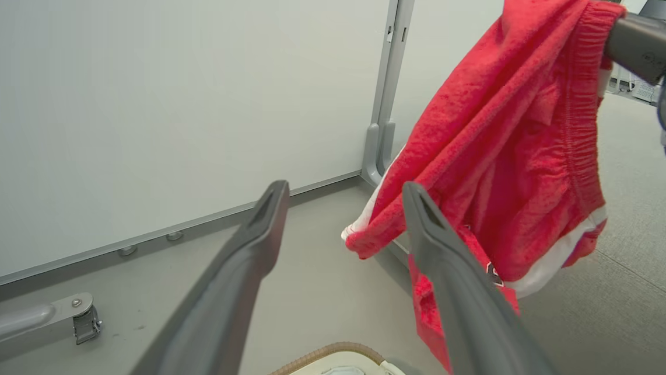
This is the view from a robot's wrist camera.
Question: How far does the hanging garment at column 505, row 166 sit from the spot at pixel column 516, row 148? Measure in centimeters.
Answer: 1.6 centimetres.

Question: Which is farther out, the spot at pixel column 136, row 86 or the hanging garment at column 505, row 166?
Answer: The spot at pixel column 136, row 86.

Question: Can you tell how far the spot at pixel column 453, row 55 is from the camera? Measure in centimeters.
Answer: 86.3 centimetres.

